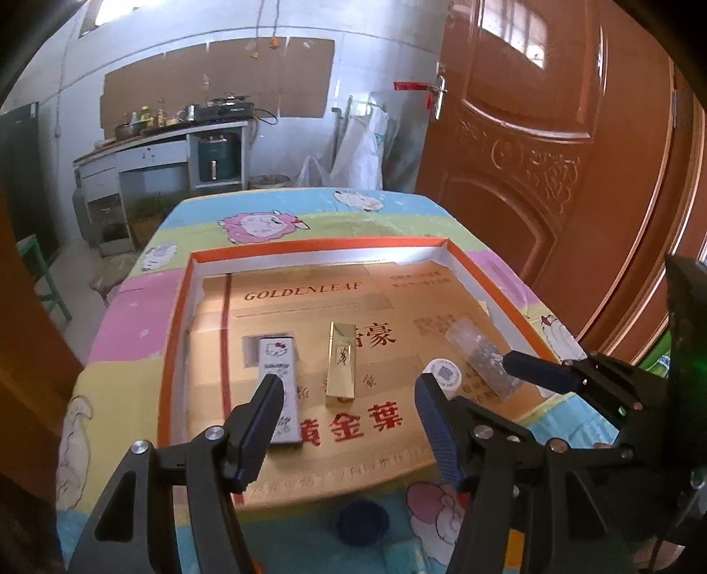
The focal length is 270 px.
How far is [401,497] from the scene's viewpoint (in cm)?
13.0

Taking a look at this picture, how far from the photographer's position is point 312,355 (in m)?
0.199

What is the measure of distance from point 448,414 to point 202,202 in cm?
51.8

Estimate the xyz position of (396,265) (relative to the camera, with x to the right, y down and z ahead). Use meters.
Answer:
(0.053, -0.050, 0.311)

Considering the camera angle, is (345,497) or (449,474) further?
(345,497)

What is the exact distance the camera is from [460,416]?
3.29 inches

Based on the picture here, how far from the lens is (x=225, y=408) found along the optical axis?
158 mm

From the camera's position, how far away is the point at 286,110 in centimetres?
149.7

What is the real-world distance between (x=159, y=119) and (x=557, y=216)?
223.7cm

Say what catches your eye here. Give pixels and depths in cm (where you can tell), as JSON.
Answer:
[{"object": "white cartoon-cat box", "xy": [277, 355], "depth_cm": 17.9}, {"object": "shallow orange-rimmed tray", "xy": [177, 336], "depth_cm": 17.3}, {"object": "round white lid-shaped jar", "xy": [445, 373], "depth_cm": 18.8}, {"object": "clear tube box", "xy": [482, 358]}, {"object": "gold box", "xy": [340, 362], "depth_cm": 17.8}, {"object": "brown door", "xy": [553, 155], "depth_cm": 41.9}]

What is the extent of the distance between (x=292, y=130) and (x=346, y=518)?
80.72 inches

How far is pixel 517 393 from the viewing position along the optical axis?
19.4 cm

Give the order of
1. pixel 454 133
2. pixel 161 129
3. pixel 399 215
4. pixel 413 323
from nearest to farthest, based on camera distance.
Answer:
1. pixel 413 323
2. pixel 399 215
3. pixel 454 133
4. pixel 161 129

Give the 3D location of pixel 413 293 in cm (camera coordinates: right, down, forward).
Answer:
(6.3, -1.5, 27.1)

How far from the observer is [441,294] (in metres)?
0.276

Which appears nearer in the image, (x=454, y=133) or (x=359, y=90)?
(x=454, y=133)

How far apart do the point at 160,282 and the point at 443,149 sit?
94.1 centimetres

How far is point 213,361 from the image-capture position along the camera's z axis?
18.0 cm
